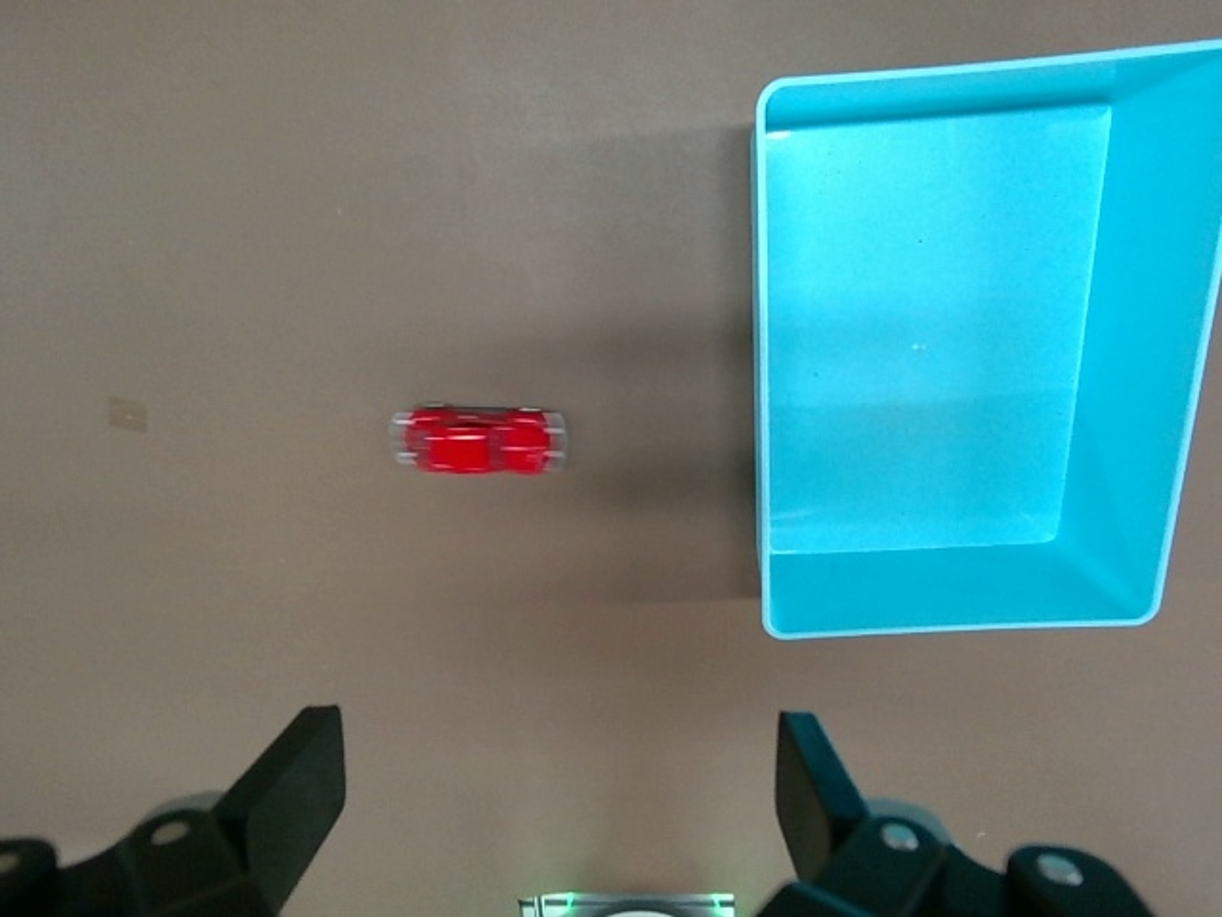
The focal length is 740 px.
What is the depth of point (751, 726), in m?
0.595
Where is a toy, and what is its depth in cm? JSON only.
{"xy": [434, 438], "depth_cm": 50.0}
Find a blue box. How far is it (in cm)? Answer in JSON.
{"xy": [986, 237], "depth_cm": 47.9}
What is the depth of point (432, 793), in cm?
63.0
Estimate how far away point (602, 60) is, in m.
0.456
